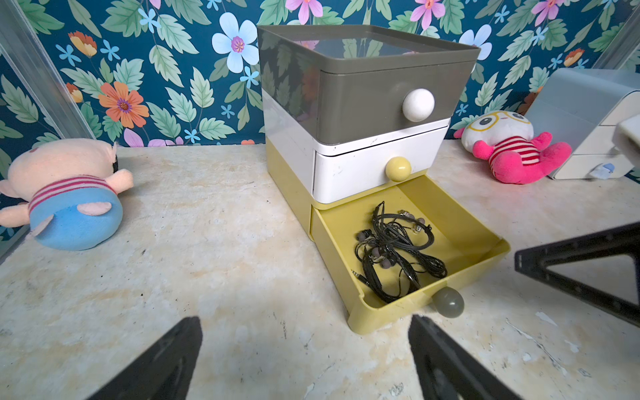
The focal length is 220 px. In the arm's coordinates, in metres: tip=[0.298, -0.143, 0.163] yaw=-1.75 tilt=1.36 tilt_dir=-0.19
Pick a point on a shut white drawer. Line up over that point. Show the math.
Shut white drawer: pixel (363, 173)
Where the gripper would land: below the picture
Gap right in the picture ≈ 0.067 m
Gap up in the picture ≈ 0.183 m
Picture right, in the arm's axes = (cos(yaw), sin(yaw)) = (cos(-1.75), sin(-1.75)) = (-0.178, -0.984)
Picture up, in the arm's axes = (-sin(yaw), cos(yaw)) = (0.984, -0.178)
Move = gap right × picture right + gap up × picture up = 0.067 × (-0.178, -0.984) + 0.183 × (0.984, -0.178) = (0.168, -0.099) m
Target = tip + move = (0.298, -0.143) + (0.168, -0.099) = (0.466, -0.242) m
Length of the move = √(0.168² + (-0.099)²) = 0.195 m
Lined up before the move (within 0.02 m)? 0.195 ≥ 0.02, so no
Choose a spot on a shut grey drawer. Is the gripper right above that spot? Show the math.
Shut grey drawer: pixel (363, 103)
Where the gripper would land: below the picture
Gap right in the picture ≈ 0.050 m
Gap up in the picture ≈ 0.178 m
Picture right, in the arm's axes = (cos(yaw), sin(yaw)) = (cos(-1.75), sin(-1.75)) = (-0.178, -0.984)
Picture up, in the arm's axes = (-sin(yaw), cos(yaw)) = (0.984, -0.178)
Move = gap right × picture right + gap up × picture up = 0.050 × (-0.178, -0.984) + 0.178 × (0.984, -0.178) = (0.166, -0.081) m
Target = tip + move = (0.298, -0.143) + (0.166, -0.081) = (0.464, -0.224) m
Length of the move = √(0.166² + (-0.081)²) = 0.185 m
Lined up (within 0.02 m)? 0.185 ≥ 0.02, so no
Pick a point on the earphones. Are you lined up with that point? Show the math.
Earphones: pixel (394, 249)
Where the gripper would land: below the picture
Gap right in the picture ≈ 0.119 m
Gap up in the picture ≈ 0.147 m
Picture right, in the arm's axes = (cos(yaw), sin(yaw)) = (cos(-1.75), sin(-1.75)) = (-0.178, -0.984)
Picture up, in the arm's axes = (-sin(yaw), cos(yaw)) = (0.984, -0.178)
Move = gap right × picture right + gap up × picture up = 0.119 × (-0.178, -0.984) + 0.147 × (0.984, -0.178) = (0.123, -0.143) m
Target = tip + move = (0.298, -0.143) + (0.123, -0.143) = (0.421, -0.286) m
Length of the move = √(0.123² + (-0.143)²) = 0.189 m
Lined up (within 0.02 m)? 0.189 ≥ 0.02, so no
